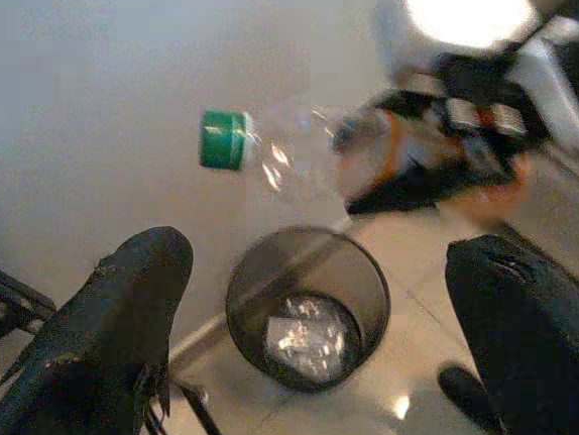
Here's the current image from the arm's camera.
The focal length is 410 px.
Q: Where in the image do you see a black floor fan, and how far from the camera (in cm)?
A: I can't spot any black floor fan.
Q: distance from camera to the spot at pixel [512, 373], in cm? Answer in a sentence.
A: From where the picture was taken, the spot at pixel [512, 373] is about 7.4 cm away.
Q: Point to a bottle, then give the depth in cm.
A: [288, 162], 20.9 cm
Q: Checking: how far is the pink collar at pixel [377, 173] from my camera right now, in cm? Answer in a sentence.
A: This image doesn't seem to have a pink collar in it.
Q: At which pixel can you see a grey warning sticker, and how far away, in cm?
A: I don't see any grey warning sticker in this image.
